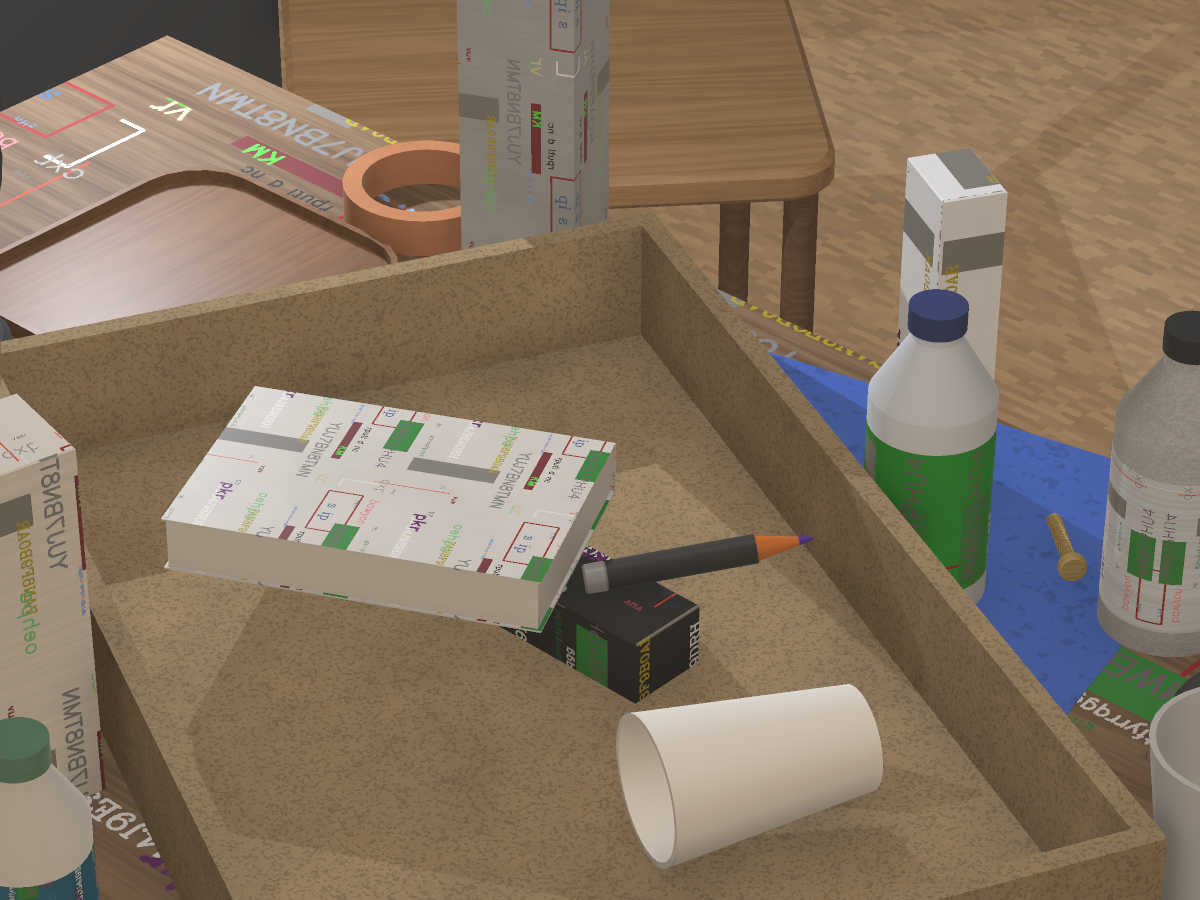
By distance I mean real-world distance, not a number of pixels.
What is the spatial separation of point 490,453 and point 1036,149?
214.3cm

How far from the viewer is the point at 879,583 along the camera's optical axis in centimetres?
191.2

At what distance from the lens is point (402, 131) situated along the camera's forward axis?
308.1 cm

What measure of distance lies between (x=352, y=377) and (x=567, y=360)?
0.126 metres

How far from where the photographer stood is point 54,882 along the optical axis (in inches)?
64.65

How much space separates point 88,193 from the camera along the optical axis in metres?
2.317

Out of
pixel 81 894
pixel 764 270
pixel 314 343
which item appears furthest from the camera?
pixel 764 270

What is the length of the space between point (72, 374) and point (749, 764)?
498mm

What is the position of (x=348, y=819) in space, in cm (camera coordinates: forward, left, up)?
(180.8, 12.0, -17.7)

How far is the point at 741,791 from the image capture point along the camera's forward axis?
68.78 inches

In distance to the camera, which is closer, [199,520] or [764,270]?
[199,520]

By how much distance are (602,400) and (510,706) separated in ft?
0.936

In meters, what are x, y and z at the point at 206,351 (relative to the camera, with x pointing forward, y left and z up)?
(2.070, 0.216, 0.054)

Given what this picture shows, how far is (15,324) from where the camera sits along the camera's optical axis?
85.46 inches

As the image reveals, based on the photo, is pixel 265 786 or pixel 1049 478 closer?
pixel 265 786

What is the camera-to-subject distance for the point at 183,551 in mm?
1904

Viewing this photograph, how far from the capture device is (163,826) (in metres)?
1.766
